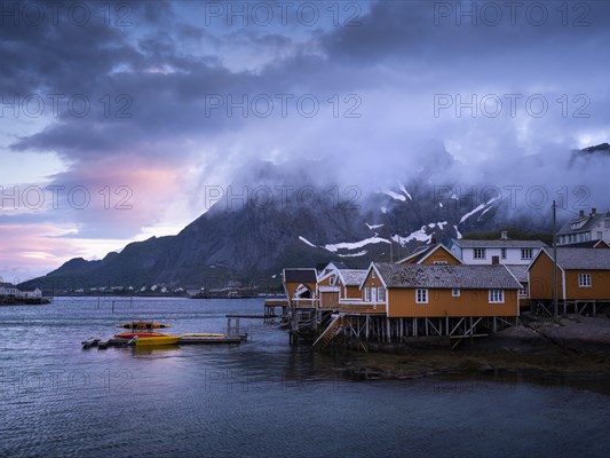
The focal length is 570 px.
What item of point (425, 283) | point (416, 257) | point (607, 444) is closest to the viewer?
point (607, 444)

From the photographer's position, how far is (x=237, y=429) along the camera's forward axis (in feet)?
93.1

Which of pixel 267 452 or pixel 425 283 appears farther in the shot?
pixel 425 283

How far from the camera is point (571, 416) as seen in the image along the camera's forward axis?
2955 centimetres

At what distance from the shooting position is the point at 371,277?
183 ft

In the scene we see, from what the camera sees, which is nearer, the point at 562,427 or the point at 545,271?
the point at 562,427

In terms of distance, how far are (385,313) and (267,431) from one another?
25436mm

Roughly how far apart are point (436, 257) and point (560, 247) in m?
13.6

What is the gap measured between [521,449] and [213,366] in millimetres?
30237

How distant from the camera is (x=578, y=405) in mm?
31542

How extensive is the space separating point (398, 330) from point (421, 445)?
1085 inches

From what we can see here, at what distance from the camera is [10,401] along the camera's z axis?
3602cm

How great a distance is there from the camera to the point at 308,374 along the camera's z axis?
4353 cm

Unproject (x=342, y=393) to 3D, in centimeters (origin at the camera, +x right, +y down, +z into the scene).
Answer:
(240, 1041, 3624)

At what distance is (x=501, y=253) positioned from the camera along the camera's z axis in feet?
234

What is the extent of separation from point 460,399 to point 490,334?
20666 millimetres

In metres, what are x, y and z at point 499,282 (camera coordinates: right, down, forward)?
(18.54, 5.08, 54.18)

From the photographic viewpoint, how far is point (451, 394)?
3516cm

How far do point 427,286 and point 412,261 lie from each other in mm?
16458

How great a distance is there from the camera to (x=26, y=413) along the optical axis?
107 ft

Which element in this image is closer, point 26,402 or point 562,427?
point 562,427

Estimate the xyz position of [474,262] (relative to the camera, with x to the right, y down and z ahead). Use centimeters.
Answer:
(2130, 426, 7156)

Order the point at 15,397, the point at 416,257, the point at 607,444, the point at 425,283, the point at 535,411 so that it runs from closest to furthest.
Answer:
the point at 607,444 < the point at 535,411 < the point at 15,397 < the point at 425,283 < the point at 416,257
